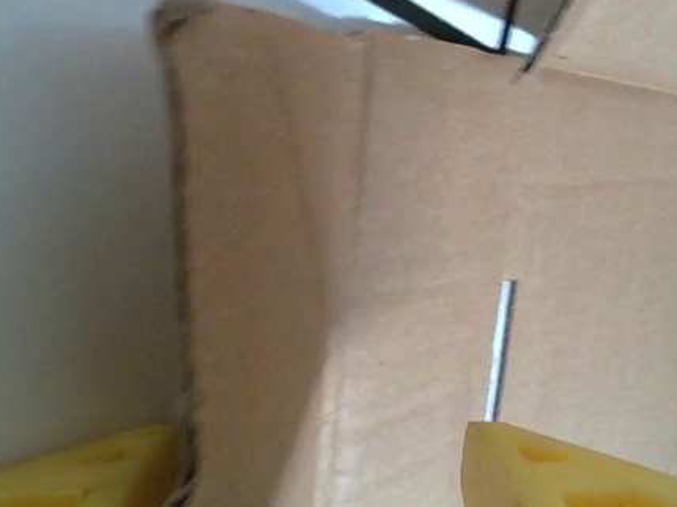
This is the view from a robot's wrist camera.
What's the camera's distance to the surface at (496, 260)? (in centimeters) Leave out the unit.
14.4
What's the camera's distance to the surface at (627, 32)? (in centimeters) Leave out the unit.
14.5
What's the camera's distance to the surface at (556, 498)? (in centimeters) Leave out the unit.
7.1
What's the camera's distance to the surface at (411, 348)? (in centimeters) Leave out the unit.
12.9
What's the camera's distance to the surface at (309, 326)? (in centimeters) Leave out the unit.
10.6
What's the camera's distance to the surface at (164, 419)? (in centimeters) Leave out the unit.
9.2
